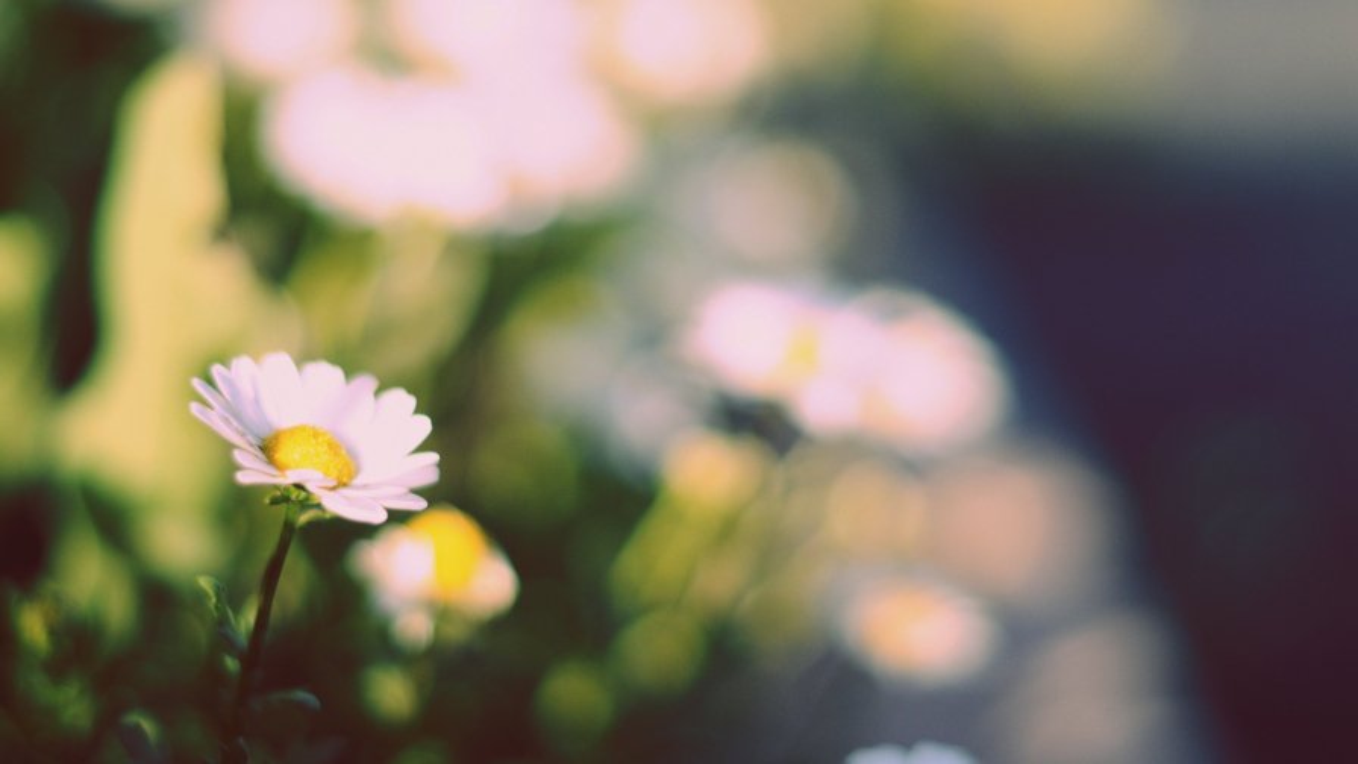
Measured point to point, the yellow pollen disc @ <309, 452> and the white petal @ <394, 467> are 0.008 m apart.
The daisy flower @ <320, 432> and the spot at pixel <437, 582> are 0.059 m apart.
Looking through the camera, the spot at pixel <278, 429> is about 0.188 m away.
The white petal @ <394, 467> is at a depth of 0.186 m.
In the real scene, the spot at pixel <275, 440> and the spot at pixel <278, 429> are separated by 0.002 m, point to point.
The daisy flower @ <320, 432> sits 0.188 m from the camera.
The yellow pollen disc @ <309, 452> sits 0.186 m from the camera.
Measured from the camera, the farther of the spot at pixel <437, 582> and the spot at pixel <275, 440> is the spot at pixel <437, 582>.
